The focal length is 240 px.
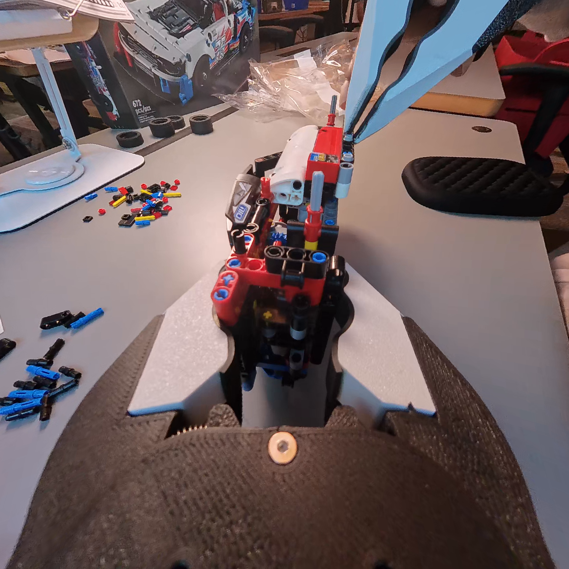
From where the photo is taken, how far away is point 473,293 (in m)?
0.224

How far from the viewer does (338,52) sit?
0.546m

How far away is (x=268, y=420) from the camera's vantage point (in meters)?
0.158

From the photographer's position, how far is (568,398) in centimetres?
16.5

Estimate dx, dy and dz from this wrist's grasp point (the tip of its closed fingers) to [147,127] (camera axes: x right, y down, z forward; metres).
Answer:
(-0.290, -0.317, 0.352)

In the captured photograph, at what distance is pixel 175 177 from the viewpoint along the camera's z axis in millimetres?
367

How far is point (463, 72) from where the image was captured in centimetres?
65.8

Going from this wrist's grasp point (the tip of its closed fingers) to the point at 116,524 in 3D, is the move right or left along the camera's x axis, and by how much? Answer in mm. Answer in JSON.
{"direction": "left", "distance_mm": 28}

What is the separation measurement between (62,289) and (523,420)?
1.265 ft

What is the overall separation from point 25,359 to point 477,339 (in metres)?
0.358

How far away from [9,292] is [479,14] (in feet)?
1.297

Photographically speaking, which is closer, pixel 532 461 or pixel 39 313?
pixel 532 461

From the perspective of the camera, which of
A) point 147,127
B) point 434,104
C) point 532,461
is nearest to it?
point 532,461

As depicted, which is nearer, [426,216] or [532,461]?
[532,461]

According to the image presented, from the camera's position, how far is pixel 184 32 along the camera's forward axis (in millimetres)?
477

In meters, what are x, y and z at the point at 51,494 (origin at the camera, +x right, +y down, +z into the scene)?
(-0.045, 0.041, 0.047)

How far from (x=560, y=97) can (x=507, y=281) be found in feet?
3.004

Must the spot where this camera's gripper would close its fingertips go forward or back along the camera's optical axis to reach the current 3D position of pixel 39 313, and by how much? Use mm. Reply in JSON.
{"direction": "forward", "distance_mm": 59}

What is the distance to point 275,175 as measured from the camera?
0.132 metres

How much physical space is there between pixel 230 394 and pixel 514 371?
21.6 centimetres

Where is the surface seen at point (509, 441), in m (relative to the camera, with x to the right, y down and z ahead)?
(0.141, 0.099, 0.150)

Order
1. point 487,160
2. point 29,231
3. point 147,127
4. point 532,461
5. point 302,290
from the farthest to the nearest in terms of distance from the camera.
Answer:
point 147,127 → point 487,160 → point 29,231 → point 532,461 → point 302,290

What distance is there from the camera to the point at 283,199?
0.131 meters

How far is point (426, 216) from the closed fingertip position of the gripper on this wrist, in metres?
0.241

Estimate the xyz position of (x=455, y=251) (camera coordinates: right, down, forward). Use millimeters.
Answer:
(186, -36, 260)

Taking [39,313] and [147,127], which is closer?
[39,313]

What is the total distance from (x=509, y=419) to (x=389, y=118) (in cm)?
20.6
